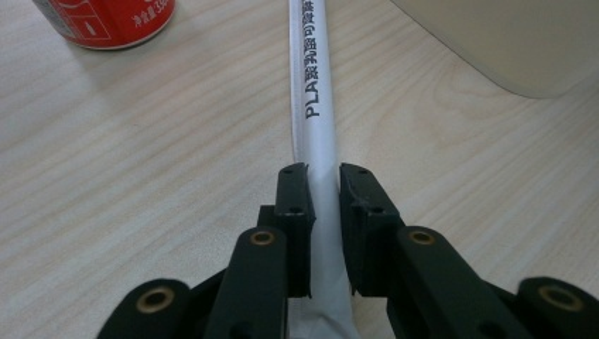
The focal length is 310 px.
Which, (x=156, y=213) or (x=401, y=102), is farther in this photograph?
(x=401, y=102)

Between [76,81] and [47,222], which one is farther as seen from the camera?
[76,81]

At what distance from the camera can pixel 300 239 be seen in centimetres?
7.5

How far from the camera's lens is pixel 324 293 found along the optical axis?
8.2cm

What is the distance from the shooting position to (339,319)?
78 millimetres

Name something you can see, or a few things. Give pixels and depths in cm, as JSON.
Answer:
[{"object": "table", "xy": [143, 175], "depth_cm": 11.7}, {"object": "white paper-wrapped straw", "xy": [315, 119], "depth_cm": 10.8}, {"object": "cream container", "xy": [510, 43], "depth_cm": 13.0}, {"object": "red can", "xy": [106, 21], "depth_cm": 12.5}]

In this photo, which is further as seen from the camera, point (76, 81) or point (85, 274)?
point (76, 81)

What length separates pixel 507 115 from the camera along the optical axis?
13.9 cm

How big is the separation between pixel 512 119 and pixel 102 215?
174 mm

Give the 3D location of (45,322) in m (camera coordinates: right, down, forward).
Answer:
(-0.079, 0.048, 0.095)

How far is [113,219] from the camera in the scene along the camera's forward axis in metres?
0.109

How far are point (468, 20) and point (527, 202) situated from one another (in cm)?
8.4

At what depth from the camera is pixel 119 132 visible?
4.88 inches

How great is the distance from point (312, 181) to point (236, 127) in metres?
0.048

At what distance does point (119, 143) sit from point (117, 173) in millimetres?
13

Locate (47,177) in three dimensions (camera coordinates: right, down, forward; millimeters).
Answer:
(-95, 3, 114)

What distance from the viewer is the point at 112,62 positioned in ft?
0.455

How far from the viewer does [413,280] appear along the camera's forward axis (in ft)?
0.195
